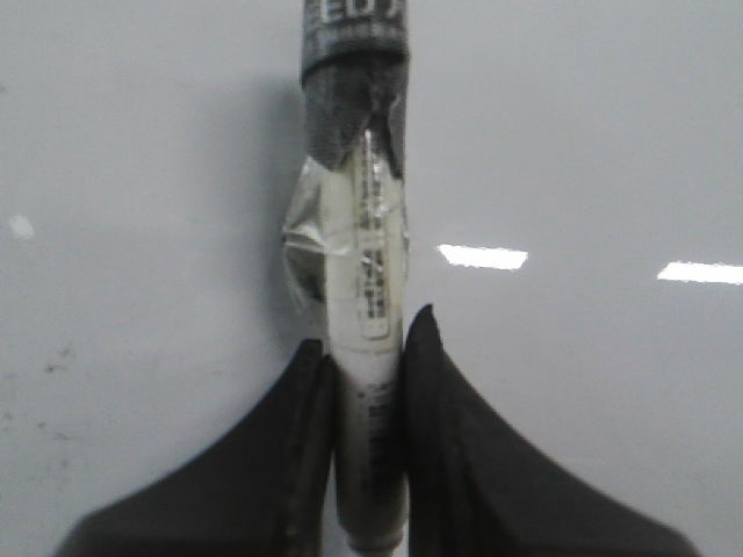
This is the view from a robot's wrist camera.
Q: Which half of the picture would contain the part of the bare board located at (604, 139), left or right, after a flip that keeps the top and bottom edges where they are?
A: Left
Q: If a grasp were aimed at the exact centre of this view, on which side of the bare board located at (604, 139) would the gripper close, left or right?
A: Left
